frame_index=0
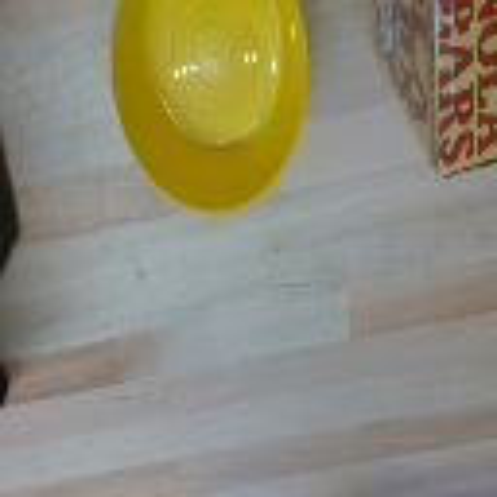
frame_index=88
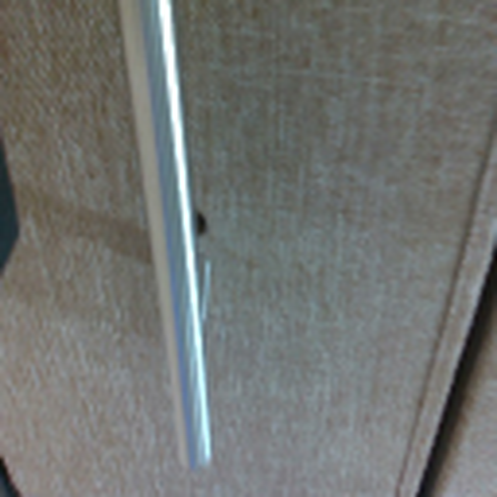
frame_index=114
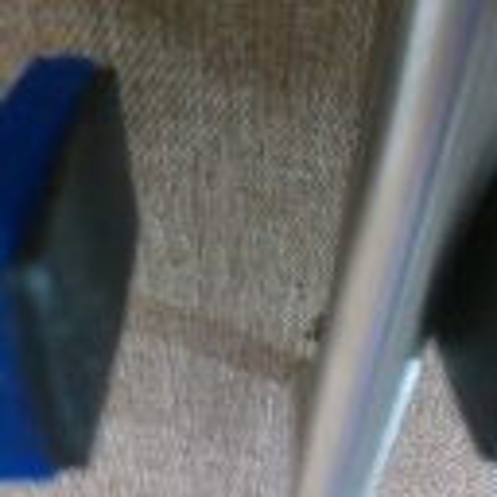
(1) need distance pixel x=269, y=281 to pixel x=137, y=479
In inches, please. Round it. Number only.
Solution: 3
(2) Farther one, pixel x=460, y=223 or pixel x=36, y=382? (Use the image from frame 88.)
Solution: pixel x=36, y=382
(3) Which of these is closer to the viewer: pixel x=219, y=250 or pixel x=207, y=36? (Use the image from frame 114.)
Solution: pixel x=207, y=36
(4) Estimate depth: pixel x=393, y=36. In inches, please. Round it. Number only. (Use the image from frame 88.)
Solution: 5
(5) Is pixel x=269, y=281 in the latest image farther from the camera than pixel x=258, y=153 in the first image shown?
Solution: nope
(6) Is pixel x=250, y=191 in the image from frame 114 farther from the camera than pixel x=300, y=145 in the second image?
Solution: nope
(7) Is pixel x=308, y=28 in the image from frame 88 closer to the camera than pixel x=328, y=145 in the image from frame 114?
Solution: nope
